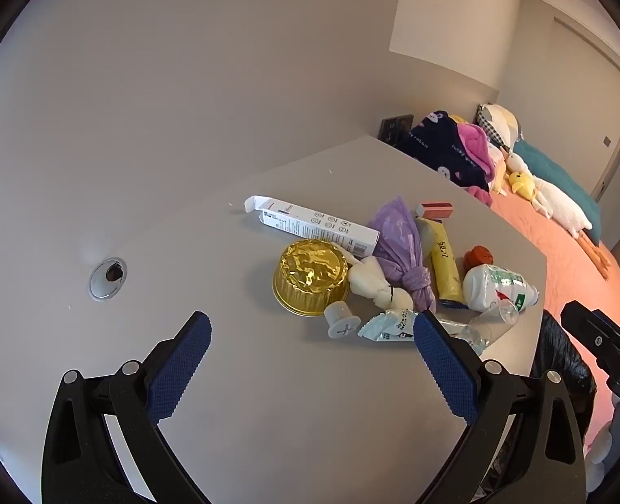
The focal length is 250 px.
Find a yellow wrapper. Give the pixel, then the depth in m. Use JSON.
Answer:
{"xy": [444, 264], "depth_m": 0.267}

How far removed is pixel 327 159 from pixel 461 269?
0.30 m

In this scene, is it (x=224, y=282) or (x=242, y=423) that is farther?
(x=224, y=282)

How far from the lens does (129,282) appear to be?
0.24 meters

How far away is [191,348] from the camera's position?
8.5cm

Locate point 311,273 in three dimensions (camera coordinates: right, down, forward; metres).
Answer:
(0.001, 0.020, 0.230)

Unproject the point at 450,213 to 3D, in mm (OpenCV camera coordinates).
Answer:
(228, -63, 359)

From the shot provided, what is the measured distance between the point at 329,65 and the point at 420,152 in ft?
1.16

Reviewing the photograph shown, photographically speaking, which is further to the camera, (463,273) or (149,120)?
(463,273)

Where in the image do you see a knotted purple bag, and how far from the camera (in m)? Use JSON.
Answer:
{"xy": [398, 247], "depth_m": 0.271}

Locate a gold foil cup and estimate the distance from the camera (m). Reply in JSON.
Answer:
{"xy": [311, 276], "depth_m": 0.228}

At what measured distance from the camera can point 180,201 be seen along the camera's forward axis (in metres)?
0.31

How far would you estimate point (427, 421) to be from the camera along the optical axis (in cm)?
17.5

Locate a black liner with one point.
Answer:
(564,357)

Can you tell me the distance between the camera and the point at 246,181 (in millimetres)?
371

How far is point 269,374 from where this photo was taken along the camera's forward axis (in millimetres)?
200

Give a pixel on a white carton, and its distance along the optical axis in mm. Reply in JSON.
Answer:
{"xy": [313, 223], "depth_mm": 283}

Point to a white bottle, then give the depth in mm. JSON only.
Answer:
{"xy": [497, 286], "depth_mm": 237}

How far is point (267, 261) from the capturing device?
278 millimetres

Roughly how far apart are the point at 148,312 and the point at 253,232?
15.8 centimetres

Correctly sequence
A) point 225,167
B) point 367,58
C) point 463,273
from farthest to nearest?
point 367,58 > point 225,167 > point 463,273

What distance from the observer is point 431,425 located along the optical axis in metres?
0.17

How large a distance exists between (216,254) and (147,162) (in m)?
0.14
